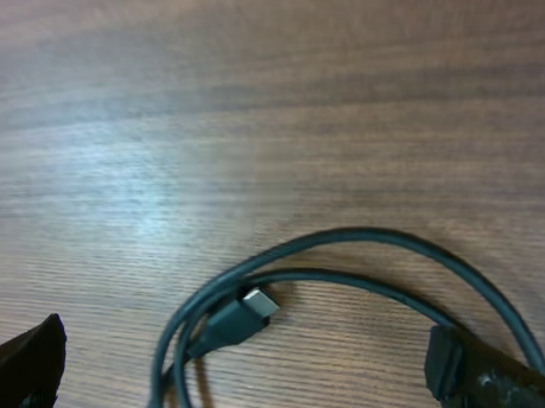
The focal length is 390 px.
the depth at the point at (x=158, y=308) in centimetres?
19.5 cm
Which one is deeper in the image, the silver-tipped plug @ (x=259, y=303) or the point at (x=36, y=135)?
the point at (x=36, y=135)
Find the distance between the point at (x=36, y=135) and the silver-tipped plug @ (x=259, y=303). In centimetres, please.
16.5 cm
